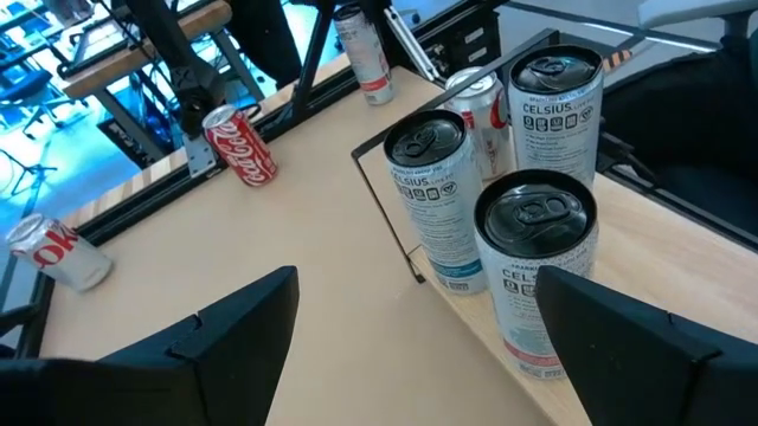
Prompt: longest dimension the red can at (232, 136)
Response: 0.137 m

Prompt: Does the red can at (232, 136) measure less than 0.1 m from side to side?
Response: Yes

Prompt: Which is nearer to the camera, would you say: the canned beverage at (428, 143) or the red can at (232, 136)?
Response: The canned beverage

